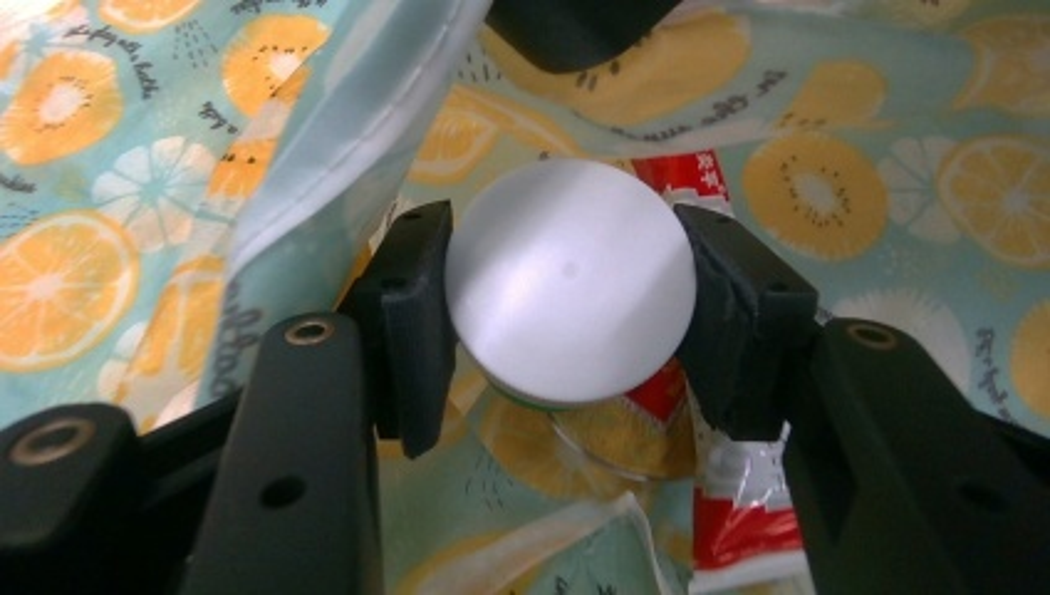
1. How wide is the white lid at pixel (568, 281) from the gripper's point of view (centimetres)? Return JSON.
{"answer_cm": 3.9}
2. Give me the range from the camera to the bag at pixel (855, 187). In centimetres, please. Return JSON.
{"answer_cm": 18.2}
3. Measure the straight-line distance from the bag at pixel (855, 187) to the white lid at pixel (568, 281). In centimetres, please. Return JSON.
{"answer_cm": 15.2}
